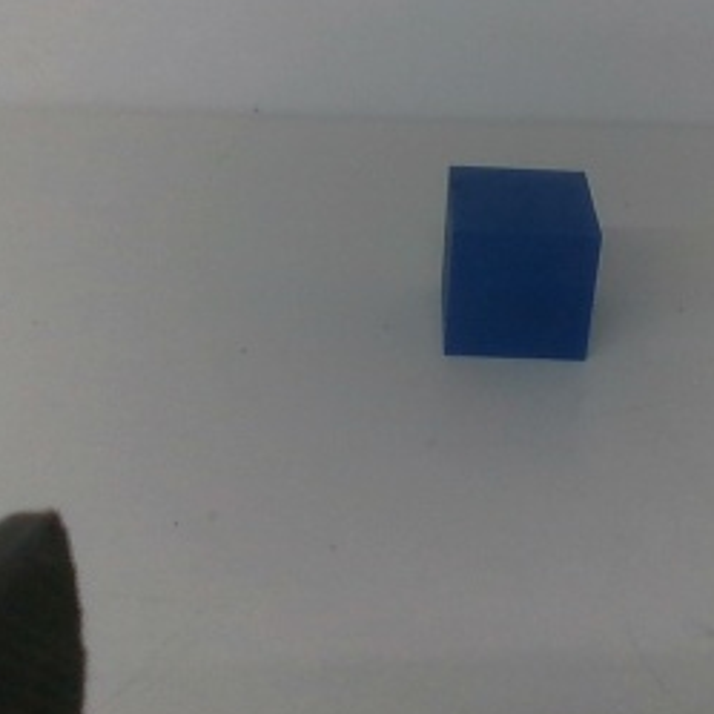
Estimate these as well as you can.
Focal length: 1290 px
The blue cube is approximately 5 cm in width.
